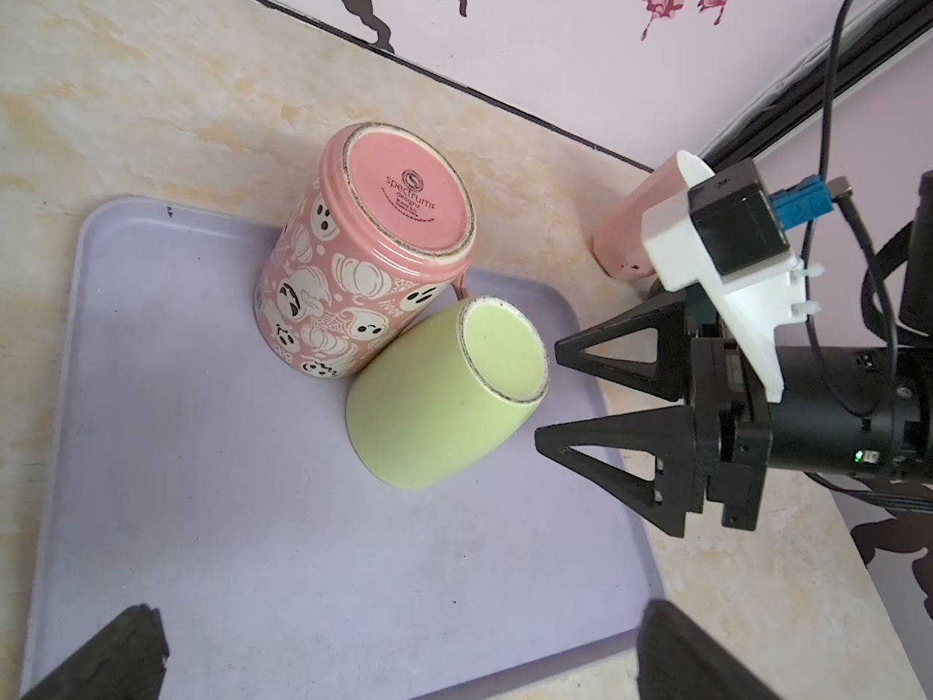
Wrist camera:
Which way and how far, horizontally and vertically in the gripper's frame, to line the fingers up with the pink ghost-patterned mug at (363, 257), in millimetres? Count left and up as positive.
13, 26

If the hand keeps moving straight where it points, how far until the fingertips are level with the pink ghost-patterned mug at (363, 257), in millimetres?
146

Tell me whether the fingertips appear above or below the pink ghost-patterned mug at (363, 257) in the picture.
below

